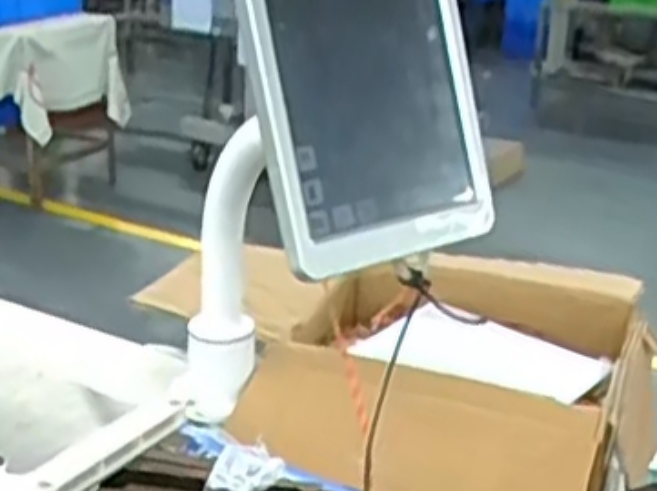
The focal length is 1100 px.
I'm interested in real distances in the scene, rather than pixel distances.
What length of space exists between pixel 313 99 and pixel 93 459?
0.748 feet

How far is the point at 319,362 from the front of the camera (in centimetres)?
85.2

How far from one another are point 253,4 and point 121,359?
44.8cm

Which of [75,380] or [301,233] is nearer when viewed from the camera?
[301,233]

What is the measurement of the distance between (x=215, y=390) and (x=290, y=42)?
0.33 metres

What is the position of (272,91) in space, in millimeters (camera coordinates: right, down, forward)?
(-31, -84, 602)

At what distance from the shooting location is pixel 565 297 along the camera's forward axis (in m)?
1.02

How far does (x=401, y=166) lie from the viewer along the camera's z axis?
646mm

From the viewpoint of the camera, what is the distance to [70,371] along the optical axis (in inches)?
38.91

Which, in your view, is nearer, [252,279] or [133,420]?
[133,420]

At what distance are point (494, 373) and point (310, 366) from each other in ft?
0.77

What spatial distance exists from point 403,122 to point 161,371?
38.3cm

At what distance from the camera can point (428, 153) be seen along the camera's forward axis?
0.66 meters

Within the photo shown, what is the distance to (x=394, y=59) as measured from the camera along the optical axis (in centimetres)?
65.5

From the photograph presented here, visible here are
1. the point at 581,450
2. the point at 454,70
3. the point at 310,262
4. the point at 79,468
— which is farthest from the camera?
the point at 581,450

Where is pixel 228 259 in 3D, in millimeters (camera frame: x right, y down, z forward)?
(-74, 10, 818)

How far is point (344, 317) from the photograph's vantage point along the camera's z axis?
102.7 cm

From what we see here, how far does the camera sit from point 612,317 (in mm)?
1014

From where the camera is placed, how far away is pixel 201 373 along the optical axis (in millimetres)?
844

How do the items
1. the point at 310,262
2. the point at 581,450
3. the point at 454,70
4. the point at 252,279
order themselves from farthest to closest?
the point at 252,279 > the point at 581,450 > the point at 454,70 > the point at 310,262

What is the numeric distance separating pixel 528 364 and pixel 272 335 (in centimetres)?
23.7

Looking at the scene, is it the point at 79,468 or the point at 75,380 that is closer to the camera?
the point at 79,468

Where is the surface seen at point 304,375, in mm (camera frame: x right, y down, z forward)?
(-18, 101, 849)
